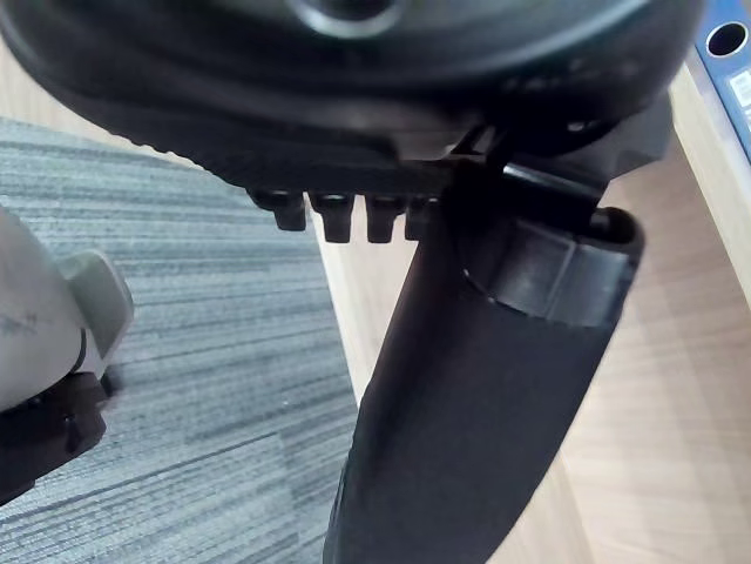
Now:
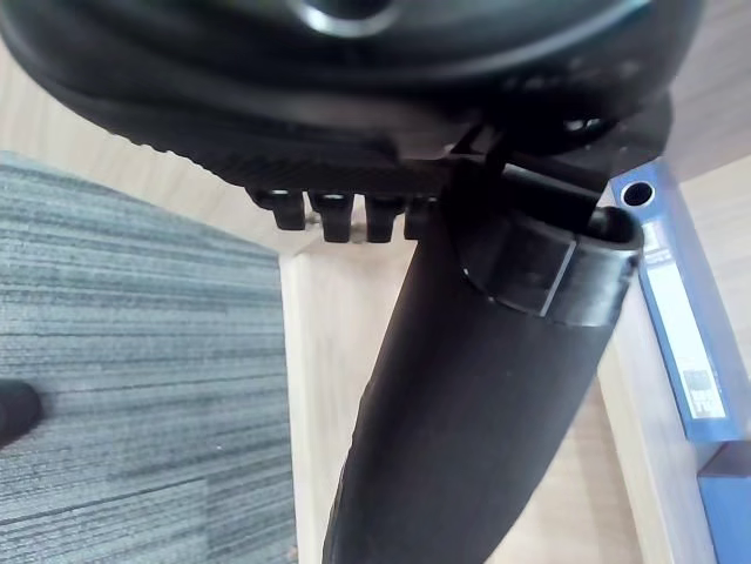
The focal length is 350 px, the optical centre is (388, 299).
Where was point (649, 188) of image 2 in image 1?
[742, 30]
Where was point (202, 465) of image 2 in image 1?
[273, 421]
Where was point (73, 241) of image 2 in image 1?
[105, 213]
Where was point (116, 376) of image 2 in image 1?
[175, 343]
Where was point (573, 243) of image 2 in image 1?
on the gripper
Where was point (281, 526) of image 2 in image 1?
hidden
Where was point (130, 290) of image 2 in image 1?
[171, 257]
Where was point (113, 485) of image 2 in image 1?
[192, 447]
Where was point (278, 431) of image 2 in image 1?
[340, 383]
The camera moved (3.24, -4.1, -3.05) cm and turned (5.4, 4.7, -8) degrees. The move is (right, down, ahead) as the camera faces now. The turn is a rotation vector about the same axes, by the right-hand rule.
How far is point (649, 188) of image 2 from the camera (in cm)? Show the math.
In image 1: (742, 30)
Lens distortion: too large to triangulate
Depth by eye: about 34.1 cm
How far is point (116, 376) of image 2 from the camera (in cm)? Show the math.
In image 1: (175, 343)
Lens distortion: small
With the camera's turn undone = (175, 343) rotated by (-5.4, -4.7, 8) degrees = (124, 346)
Parallax in y = 346 - 376 = -30 px
Pixels from centre = 346 - 299 = 47 px
Depth = (focal length * move down - pixels from centre * move ahead) / parallax = (350 * (-4.1) - 47 * (-3.05)) / (-30) = (-1435 - (-143.35)) / (-30) = -1291.65 / (-30) = 43.1 cm
